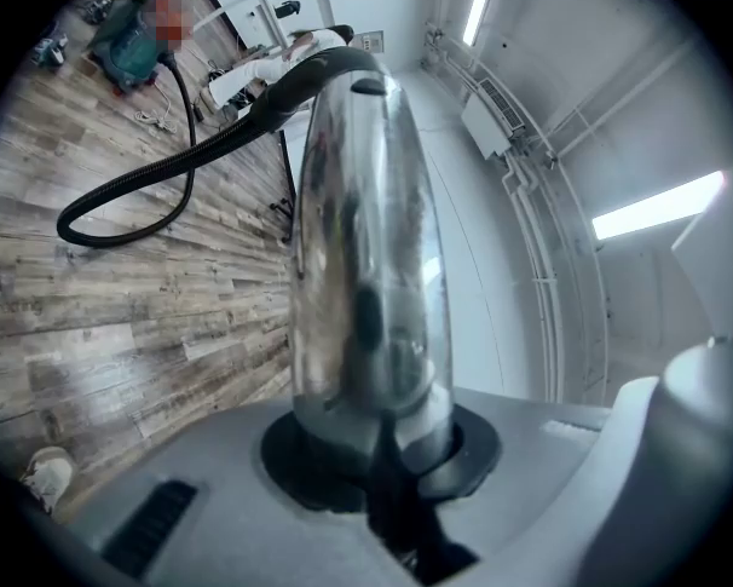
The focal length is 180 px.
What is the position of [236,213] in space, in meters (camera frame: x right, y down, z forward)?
(-1.008, -0.612, 1.175)

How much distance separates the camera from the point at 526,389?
2105mm

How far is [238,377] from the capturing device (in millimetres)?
852

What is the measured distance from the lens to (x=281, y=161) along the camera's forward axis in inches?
90.24

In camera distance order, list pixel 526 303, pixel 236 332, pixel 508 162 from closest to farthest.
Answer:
pixel 236 332 < pixel 508 162 < pixel 526 303

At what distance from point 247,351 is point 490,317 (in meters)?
2.661

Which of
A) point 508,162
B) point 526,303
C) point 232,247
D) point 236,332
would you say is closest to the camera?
point 236,332

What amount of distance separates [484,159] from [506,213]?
929 millimetres

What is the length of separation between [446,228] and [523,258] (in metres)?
1.232

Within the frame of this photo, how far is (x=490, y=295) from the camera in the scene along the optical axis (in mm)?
2164

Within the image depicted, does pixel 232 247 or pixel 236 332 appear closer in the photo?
pixel 236 332

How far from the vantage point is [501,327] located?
215.0 centimetres

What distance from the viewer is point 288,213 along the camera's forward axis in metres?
2.106

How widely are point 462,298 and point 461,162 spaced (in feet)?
6.545

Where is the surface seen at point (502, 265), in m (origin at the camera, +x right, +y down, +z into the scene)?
(1.858, -0.373, 2.140)

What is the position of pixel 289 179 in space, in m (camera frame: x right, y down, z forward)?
(-1.177, -1.727, 2.396)

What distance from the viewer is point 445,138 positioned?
2.157 metres

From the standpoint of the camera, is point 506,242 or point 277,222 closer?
point 277,222

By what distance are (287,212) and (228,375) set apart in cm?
195.5

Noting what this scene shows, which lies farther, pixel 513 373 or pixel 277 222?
pixel 513 373

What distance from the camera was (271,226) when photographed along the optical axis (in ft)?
5.518

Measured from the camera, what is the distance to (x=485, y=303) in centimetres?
217.2

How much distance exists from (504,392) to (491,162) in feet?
11.458
